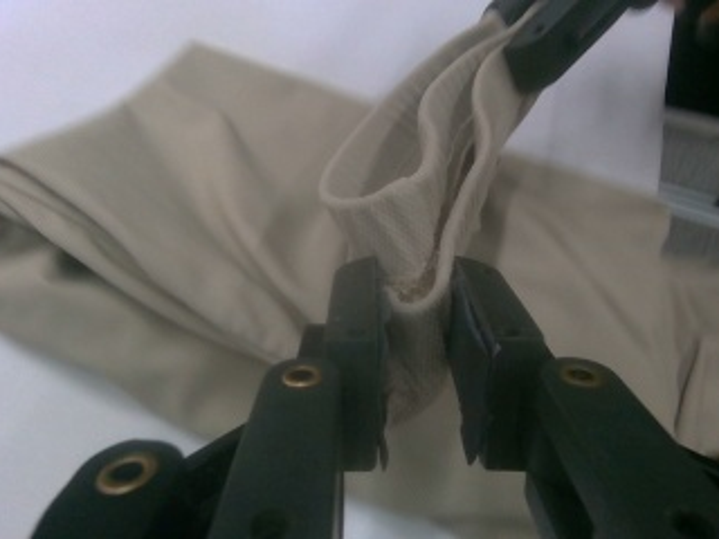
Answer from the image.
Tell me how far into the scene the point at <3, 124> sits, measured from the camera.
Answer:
22.1 centimetres.
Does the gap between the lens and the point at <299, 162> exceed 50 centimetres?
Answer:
No.
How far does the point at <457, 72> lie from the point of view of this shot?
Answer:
14.2 centimetres.
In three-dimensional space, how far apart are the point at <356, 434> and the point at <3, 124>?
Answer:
23.6 centimetres.
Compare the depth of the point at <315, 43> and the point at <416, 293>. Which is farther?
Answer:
The point at <315, 43>.
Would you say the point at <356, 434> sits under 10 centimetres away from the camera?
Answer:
Yes.
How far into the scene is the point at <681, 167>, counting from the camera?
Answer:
127.5 centimetres.
